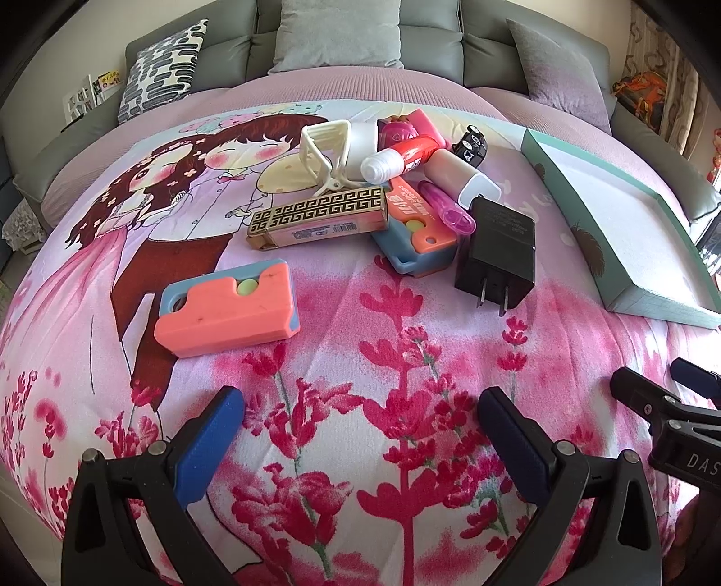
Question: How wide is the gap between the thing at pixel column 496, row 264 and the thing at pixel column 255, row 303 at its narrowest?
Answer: About 0.077 meters.

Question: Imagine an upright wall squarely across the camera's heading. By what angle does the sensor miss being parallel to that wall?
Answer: About 53°.

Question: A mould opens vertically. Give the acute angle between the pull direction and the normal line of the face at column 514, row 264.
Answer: About 8°.

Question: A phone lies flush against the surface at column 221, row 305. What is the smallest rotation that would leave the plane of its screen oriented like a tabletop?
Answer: About 2°.

